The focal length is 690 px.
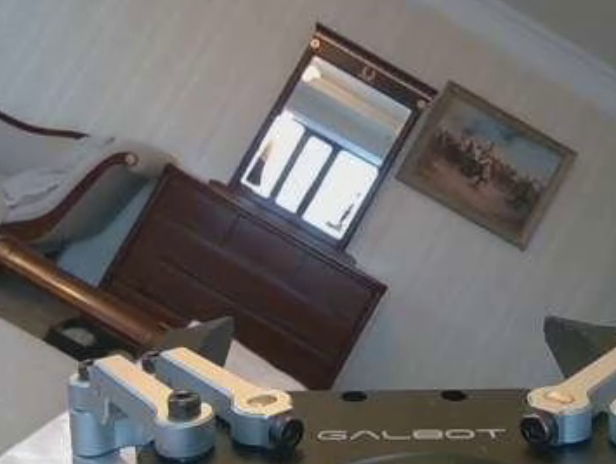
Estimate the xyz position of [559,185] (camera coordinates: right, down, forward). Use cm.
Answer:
(136.0, -25.2, 360.8)

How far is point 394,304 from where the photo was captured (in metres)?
3.63

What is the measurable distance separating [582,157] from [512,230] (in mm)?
556

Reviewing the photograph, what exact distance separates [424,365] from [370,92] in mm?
1463

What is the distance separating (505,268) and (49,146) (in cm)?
243.1

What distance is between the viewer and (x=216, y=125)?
11.834ft

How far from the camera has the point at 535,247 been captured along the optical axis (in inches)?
142.58

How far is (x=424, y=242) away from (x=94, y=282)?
5.609ft

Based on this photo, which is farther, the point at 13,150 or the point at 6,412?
the point at 13,150

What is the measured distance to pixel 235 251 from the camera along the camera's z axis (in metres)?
3.17

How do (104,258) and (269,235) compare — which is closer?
(269,235)

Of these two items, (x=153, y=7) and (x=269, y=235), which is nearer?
(x=269, y=235)

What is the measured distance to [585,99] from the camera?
360.0cm

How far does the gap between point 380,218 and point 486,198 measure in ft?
1.89

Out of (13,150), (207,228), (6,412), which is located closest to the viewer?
(6,412)

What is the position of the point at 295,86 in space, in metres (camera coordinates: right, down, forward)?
(-0.060, -0.764, 3.549)

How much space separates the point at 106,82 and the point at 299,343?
1690mm

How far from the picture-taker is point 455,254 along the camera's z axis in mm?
3623

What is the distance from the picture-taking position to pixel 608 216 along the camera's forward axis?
3615 mm

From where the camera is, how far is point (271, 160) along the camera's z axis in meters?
3.58

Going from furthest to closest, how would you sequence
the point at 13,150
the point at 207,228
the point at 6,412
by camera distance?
the point at 13,150
the point at 207,228
the point at 6,412

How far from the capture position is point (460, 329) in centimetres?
363.3

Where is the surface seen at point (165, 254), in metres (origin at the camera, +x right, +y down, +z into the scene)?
(-0.637, 0.097, 3.164)
